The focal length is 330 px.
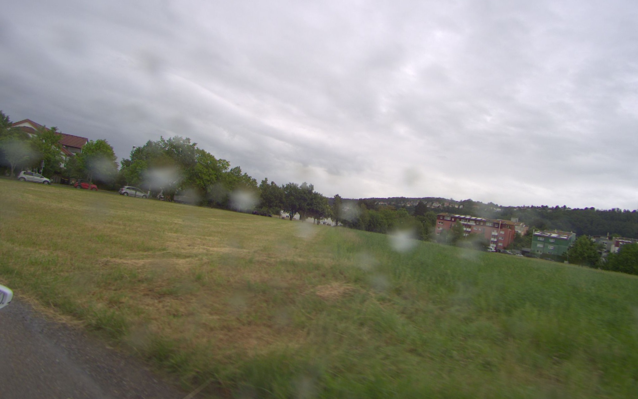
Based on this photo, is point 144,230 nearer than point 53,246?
No

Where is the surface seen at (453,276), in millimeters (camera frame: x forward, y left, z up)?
(6917, -2795, -1389)

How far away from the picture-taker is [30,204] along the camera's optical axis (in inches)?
535

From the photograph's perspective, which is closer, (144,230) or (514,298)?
(514,298)

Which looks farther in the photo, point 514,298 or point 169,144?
point 169,144

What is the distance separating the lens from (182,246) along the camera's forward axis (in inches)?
335

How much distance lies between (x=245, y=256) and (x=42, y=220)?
6500mm

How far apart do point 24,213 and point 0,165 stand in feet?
185

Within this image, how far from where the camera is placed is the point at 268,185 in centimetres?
6942

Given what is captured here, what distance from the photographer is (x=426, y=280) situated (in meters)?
6.34

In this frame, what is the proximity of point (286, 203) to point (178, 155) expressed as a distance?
25.4m

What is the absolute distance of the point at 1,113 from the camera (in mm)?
51140

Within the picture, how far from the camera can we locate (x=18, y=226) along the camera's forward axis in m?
8.13

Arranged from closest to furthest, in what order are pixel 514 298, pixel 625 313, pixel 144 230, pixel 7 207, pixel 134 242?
pixel 514 298 → pixel 625 313 → pixel 134 242 → pixel 144 230 → pixel 7 207

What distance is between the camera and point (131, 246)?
7.42 m

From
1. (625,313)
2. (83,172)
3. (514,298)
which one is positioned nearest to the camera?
(514,298)

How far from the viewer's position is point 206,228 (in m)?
14.8

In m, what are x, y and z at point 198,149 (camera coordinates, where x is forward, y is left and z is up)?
(55.76, 20.75, 9.62)

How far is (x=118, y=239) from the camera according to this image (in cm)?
804

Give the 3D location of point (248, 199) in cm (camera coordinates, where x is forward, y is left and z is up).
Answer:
(6414, 1419, 174)

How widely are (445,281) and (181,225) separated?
12.0m

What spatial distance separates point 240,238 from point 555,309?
1033 centimetres

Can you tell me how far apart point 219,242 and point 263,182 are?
230 ft
